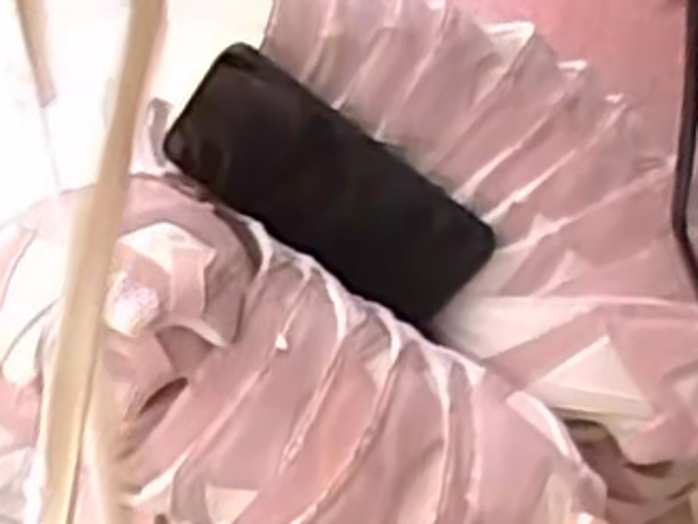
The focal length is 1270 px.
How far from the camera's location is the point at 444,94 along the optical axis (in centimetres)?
65.1

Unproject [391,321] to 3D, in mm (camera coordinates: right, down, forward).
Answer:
(22, 30, 646)

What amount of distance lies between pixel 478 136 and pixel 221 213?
0.450 feet

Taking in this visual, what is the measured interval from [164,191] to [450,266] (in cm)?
15.3

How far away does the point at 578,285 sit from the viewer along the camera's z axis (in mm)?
645

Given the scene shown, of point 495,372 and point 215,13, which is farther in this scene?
point 215,13

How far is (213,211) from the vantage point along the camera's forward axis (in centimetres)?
65.1

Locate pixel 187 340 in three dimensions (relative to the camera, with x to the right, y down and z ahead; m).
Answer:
(-0.074, 0.036, 0.584)

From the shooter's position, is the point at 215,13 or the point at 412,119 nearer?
the point at 412,119

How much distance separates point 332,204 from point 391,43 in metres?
0.088

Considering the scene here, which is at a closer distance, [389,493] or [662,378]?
[389,493]

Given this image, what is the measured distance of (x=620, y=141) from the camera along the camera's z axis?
66.7 centimetres

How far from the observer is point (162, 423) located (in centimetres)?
58.7

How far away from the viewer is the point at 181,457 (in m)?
0.591

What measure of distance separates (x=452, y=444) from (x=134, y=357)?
0.150 m

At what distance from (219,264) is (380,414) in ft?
0.343

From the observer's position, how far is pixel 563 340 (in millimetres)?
644

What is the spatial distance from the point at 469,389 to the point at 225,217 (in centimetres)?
15.6

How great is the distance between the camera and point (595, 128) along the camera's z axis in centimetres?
65.7

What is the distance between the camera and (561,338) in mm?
645

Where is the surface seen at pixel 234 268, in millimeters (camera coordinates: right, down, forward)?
(-54, 3, 606)

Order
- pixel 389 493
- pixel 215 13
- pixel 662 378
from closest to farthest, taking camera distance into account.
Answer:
pixel 389 493
pixel 662 378
pixel 215 13

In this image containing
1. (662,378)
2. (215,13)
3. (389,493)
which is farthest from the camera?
(215,13)
